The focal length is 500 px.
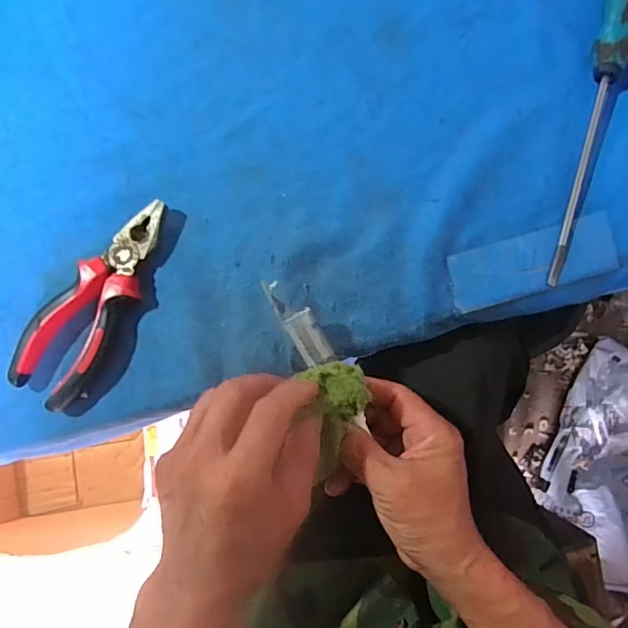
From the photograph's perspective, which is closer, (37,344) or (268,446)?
(268,446)

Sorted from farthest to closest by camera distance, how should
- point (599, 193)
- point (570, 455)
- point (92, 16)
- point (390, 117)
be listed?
1. point (570, 455)
2. point (92, 16)
3. point (390, 117)
4. point (599, 193)

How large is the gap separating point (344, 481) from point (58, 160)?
1.055ft

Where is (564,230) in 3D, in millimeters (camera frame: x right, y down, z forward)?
(175, -57, 343)

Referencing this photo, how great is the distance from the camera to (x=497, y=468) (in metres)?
0.419

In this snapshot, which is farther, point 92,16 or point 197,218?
point 92,16

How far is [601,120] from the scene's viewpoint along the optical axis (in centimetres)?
35.4

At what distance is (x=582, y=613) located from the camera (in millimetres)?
362

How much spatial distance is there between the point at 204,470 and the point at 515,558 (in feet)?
0.910

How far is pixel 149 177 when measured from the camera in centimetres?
40.1

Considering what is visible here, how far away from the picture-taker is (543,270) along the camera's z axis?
341mm

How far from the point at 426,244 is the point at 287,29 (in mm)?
194

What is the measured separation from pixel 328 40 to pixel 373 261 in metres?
0.171

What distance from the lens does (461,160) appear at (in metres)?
0.373

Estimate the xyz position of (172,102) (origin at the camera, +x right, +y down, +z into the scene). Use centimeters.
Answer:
(-10.2, -15.3, 40.8)

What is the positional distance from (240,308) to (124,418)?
0.113 m

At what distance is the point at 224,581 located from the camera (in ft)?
0.866

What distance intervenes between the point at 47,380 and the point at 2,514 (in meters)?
0.780

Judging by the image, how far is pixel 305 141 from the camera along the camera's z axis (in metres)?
0.385

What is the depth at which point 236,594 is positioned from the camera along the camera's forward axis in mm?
267

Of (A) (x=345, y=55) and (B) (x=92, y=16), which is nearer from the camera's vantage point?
(A) (x=345, y=55)

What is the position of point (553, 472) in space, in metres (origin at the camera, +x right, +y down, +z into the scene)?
(0.439, 0.290, 0.852)

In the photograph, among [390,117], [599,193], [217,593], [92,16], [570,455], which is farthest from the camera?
[570,455]
